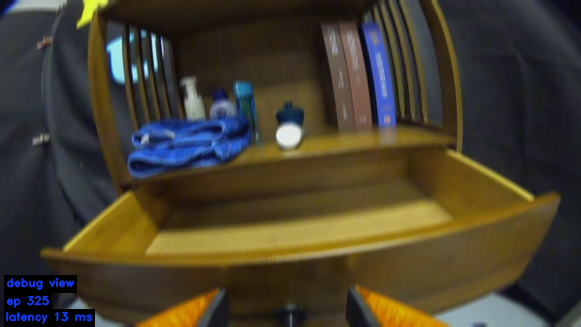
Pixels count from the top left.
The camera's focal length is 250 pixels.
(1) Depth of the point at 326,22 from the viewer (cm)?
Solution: Roughly 57.1 cm.
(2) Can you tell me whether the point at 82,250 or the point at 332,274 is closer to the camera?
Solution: The point at 332,274.
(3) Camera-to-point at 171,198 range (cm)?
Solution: Roughly 44.1 cm.
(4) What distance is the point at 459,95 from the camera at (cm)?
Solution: Roughly 29.1 cm.
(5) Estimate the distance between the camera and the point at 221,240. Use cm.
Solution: Roughly 33.8 cm.
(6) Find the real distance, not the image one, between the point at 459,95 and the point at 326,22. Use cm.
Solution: Roughly 45.5 cm.
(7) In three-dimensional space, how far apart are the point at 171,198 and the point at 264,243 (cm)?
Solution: Roughly 23.8 cm.
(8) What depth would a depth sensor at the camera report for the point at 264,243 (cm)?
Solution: Roughly 32.2 cm.
